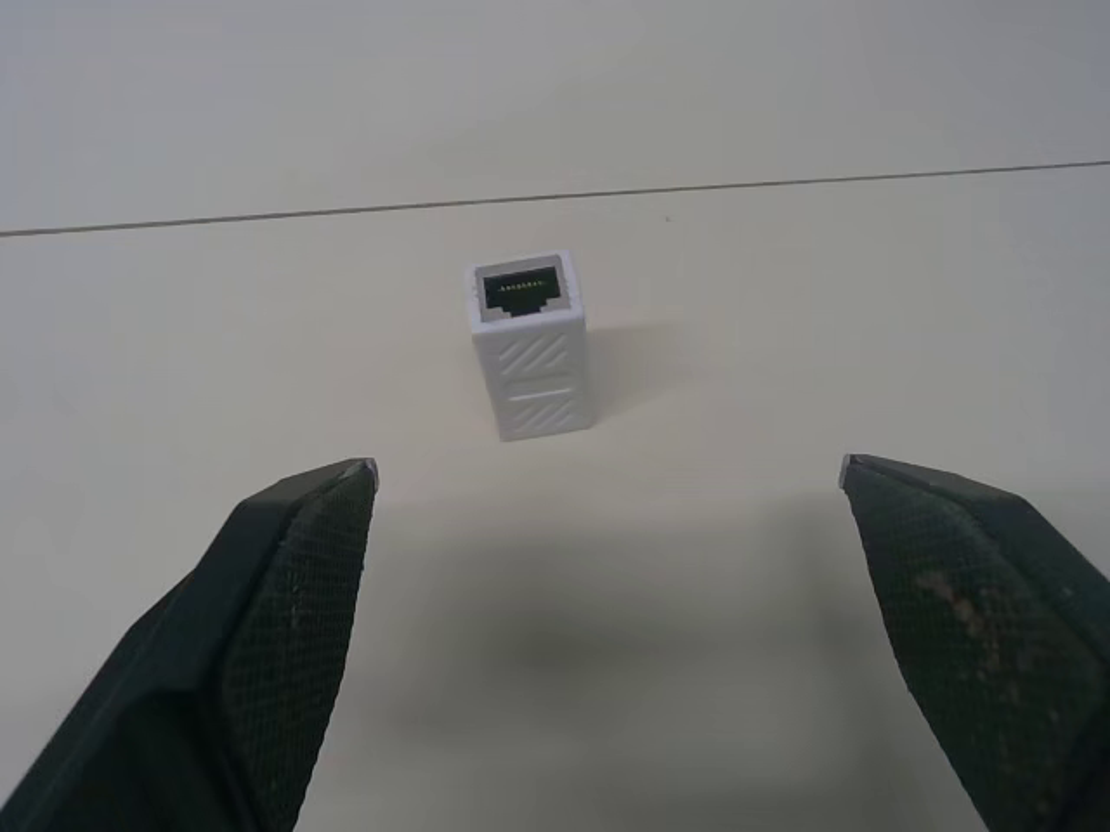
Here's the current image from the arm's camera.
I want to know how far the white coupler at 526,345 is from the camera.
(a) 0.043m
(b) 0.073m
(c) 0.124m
(c) 0.124m
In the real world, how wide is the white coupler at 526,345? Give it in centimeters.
2.0cm
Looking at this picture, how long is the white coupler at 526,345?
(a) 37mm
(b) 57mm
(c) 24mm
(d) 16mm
(a) 37mm
